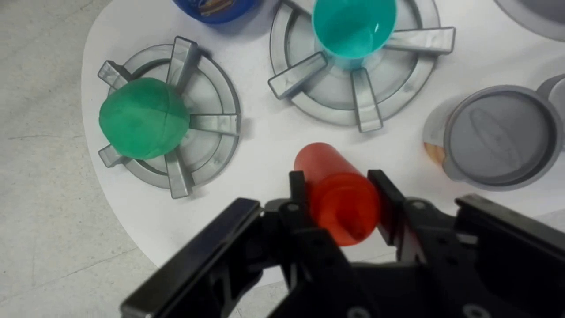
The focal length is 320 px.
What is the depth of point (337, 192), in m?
0.143
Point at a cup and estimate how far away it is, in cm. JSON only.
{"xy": [354, 23], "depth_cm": 22.3}
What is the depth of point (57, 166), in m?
0.862
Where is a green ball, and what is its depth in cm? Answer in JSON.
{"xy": [144, 113], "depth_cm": 22.7}
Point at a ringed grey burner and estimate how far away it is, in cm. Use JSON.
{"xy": [173, 63], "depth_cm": 27.2}
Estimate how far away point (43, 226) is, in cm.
89.6
